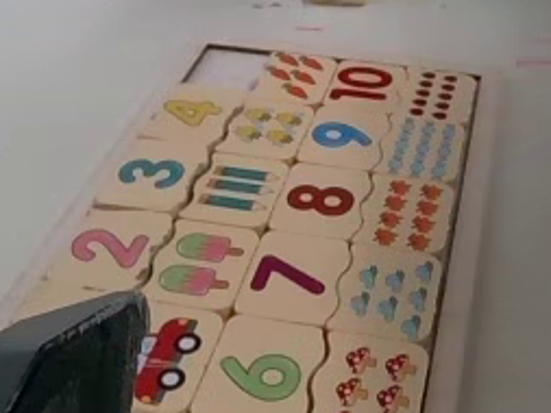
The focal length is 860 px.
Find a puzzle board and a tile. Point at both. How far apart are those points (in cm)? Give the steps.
Puzzle board: pixel (288, 211), depth ≈ 27.0 cm
Tile: pixel (255, 392), depth ≈ 21.5 cm
Gap in the image plane ≈ 4.6 cm
Depth gap = 27.0 - 21.5 = 5.5 cm
Straight-line distance = √(gap in the image plane² + depth gap²) = √(4.6² + 5.5²) = 7.2 cm
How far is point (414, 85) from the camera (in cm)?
32.9
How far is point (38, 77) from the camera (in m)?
0.333
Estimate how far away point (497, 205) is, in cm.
28.3
